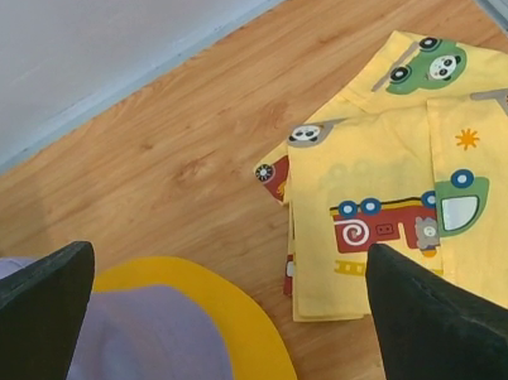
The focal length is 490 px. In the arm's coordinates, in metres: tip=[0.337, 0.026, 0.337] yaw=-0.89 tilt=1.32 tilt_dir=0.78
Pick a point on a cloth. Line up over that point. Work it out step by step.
Cloth: pixel (461, 163)
Spot straight below the gripper: (374, 361)
Offset right in the image ≈ 0.097 m
Offset up in the image ≈ 0.161 m
Image right, in the arm's axes = (cos(yaw), sin(yaw)) = (cos(-0.89), sin(-0.89)) = (0.629, -0.777)
Image up, in the arm's axes = (-sin(yaw), cos(yaw)) = (0.777, 0.629)
Move = offset right * image right + offset up * image up = 0.097 * (0.629, -0.777) + 0.161 * (0.777, 0.629) = (0.186, 0.026) m
Target = tip + move = (0.337, 0.026) + (0.186, 0.026) = (0.523, 0.052) m
Length of the move = sqrt(0.186^2 + 0.026^2) = 0.188 m
Lined up to begin with (within 0.02 m)? 0.188 >= 0.02, so no
